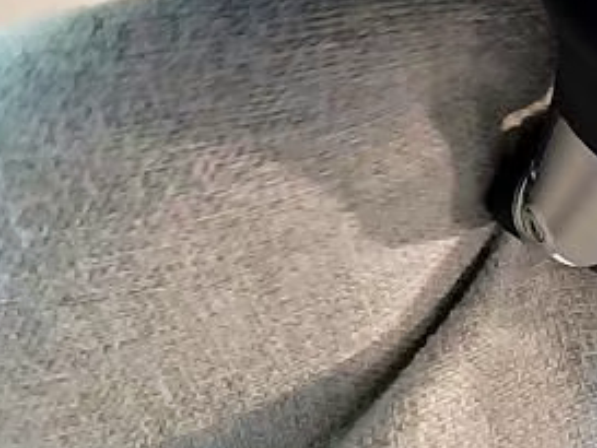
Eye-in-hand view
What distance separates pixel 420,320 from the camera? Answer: Approximately 3.7 in
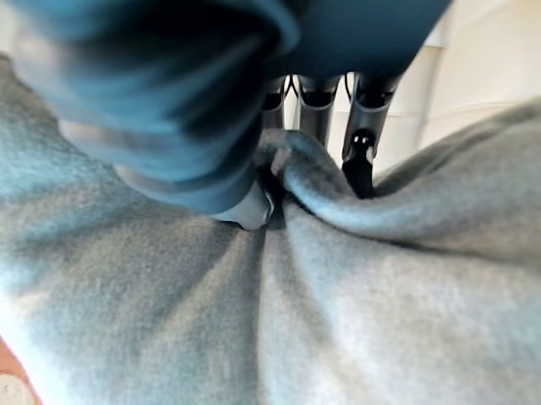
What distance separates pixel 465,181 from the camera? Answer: Approximately 2.7 in
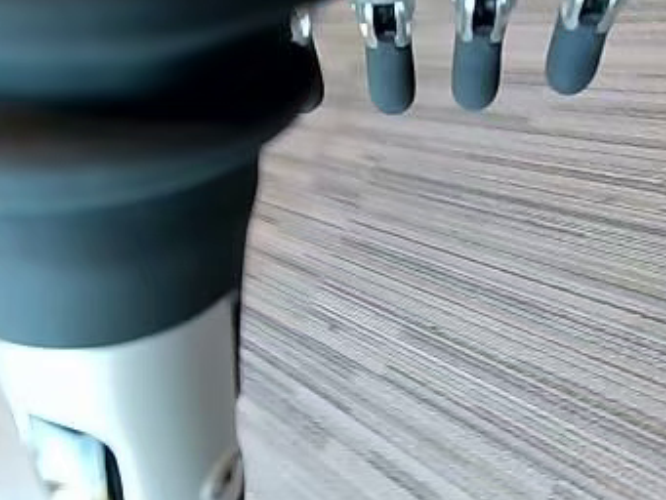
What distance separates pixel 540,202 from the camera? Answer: Approximately 27.4 in
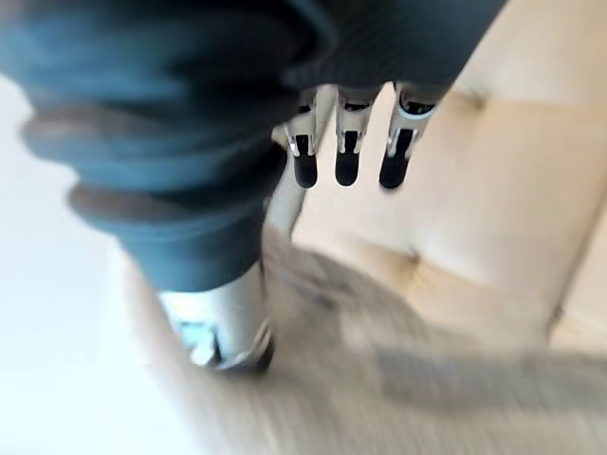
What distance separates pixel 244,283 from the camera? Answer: Approximately 3.9 in
